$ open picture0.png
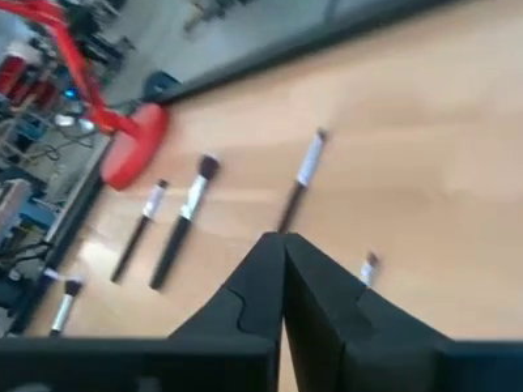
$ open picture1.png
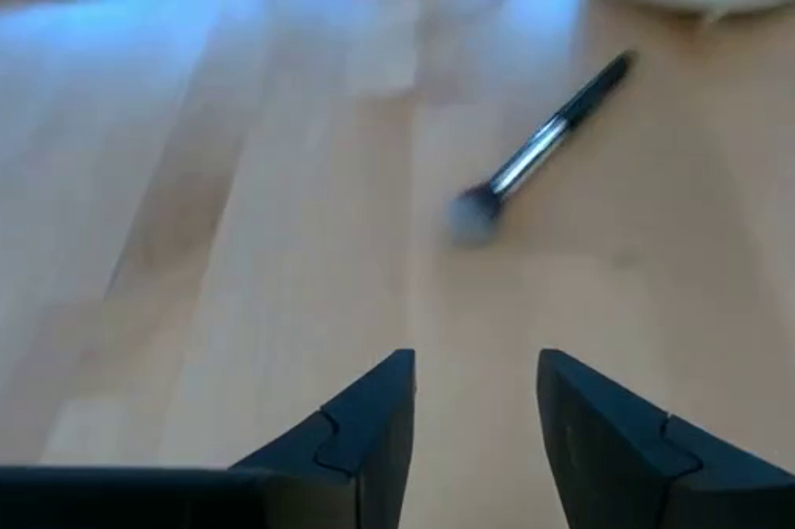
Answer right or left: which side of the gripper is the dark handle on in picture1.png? right
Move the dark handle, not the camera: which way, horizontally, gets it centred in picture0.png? right
